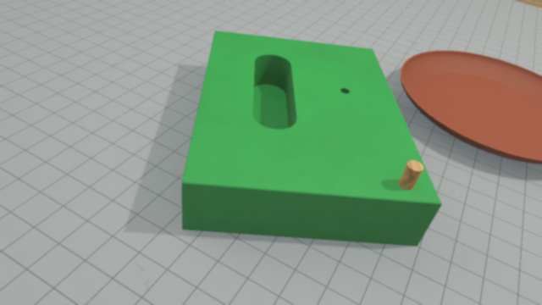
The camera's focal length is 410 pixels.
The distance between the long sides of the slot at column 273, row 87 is 0.025 m.
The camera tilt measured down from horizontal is 40 deg.
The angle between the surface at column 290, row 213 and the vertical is 0 deg.
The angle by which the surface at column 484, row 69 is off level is 33 deg.
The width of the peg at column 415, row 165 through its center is 0.008 m.
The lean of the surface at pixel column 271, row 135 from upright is 90 deg.
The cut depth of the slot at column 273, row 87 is 0.024 m.
